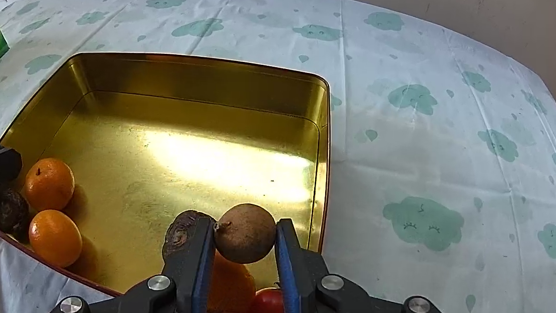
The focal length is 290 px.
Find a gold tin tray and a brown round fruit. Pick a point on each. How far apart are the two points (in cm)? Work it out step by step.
Gold tin tray: at (156, 137), depth ≈ 23.7 cm
Brown round fruit: at (244, 234), depth ≈ 10.8 cm
Offset in the image plane ≈ 8.5 cm
Depth offset = 23.7 − 10.8 = 12.9 cm
Distance = √(offset in the image plane² + depth offset²) = √(8.5² + 12.9²) = 15.4 cm
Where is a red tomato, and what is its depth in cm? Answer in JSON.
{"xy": [265, 311], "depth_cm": 12.9}
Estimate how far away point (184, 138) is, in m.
0.24
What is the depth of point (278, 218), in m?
0.19
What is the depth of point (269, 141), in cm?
23.4
